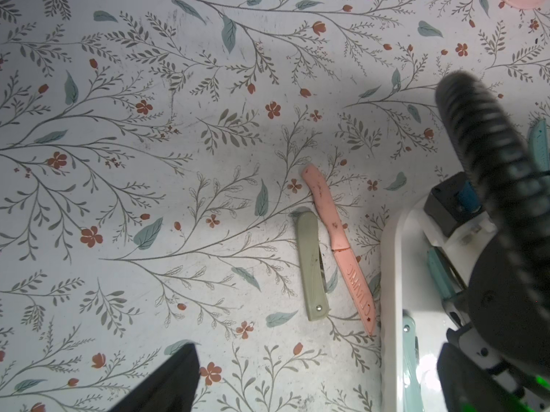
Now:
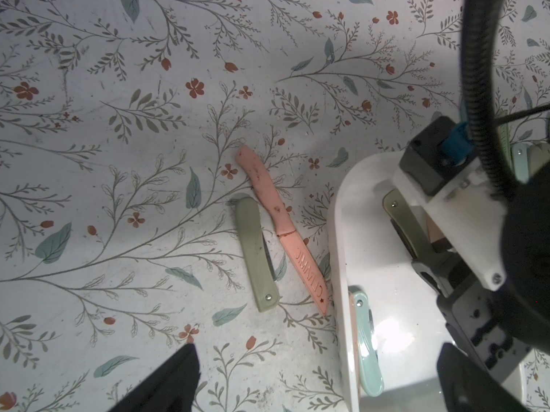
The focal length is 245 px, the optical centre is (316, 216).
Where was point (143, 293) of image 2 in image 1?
[211, 287]
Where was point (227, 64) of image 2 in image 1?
[302, 90]
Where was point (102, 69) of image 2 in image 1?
[201, 91]
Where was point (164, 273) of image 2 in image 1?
[230, 271]
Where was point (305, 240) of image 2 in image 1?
[358, 258]
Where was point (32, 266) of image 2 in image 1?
[130, 251]
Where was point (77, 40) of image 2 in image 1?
[185, 67]
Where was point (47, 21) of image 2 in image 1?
[165, 52]
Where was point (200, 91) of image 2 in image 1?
[277, 113]
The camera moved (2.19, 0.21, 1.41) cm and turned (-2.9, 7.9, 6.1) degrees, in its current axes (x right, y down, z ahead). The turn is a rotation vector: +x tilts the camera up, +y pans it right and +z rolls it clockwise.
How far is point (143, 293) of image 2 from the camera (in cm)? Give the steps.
In image 1: (211, 287)
Lens distortion: small
With the camera's turn undone = (211, 287) rotated by (2.9, -7.9, -6.1) degrees = (179, 291)
Shift in x = 179 − 143 = 36 px
Pixels from centre = 179 − 316 = -137 px
Depth = (focal length × move right − pixels from centre × move ahead) / shift = (245 × 2.19 − (-137) × 1.41) / 36 = (536.55 − (-193.17)) / 36 = 729.72 / 36 = 20.3 cm
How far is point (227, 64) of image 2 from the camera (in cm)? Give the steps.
In image 1: (302, 90)
Lens distortion: small, but non-square pixels can throw off triangulation
Estimated depth ≈ 24.1 cm
